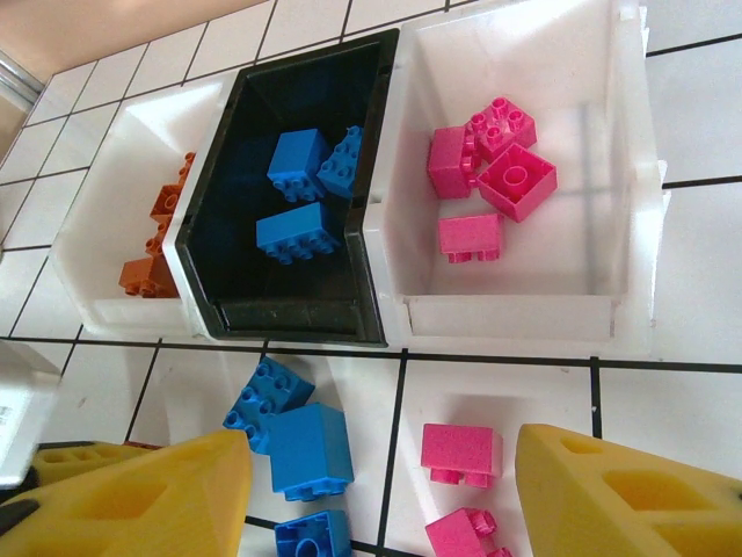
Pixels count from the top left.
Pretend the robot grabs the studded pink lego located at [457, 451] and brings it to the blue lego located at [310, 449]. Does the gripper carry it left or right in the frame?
left
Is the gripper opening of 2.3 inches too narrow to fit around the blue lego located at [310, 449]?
no
